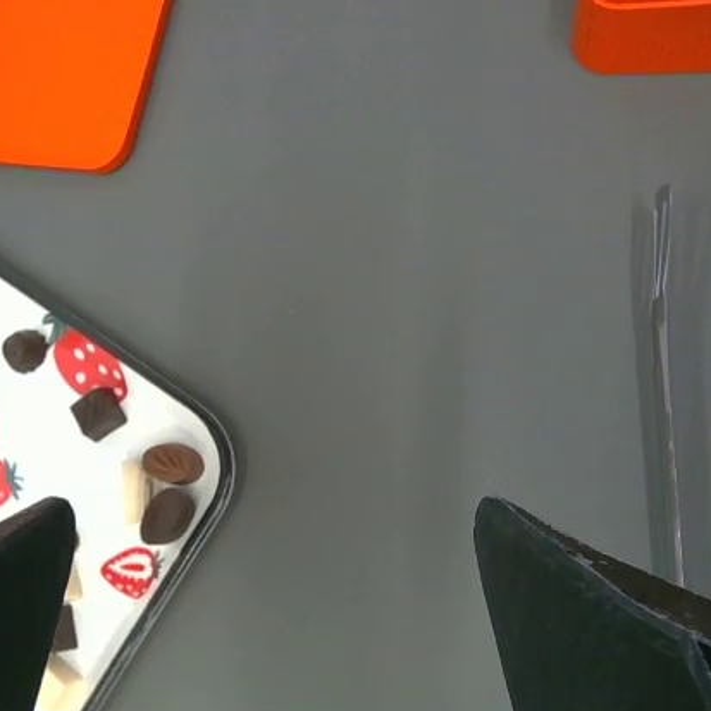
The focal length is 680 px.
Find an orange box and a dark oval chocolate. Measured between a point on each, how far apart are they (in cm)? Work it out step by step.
Orange box: at (624, 35), depth ≈ 32.8 cm
Dark oval chocolate: at (169, 515), depth ≈ 38.5 cm
Difference in the image plane ≈ 33.7 cm
Depth difference = 38.5 − 32.8 = 5.7 cm
Total distance = √(difference in the image plane² + depth difference²) = √(33.7² + 5.7²) = 34.2 cm
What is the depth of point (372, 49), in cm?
40.4
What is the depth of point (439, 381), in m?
0.365
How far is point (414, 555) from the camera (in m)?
0.358
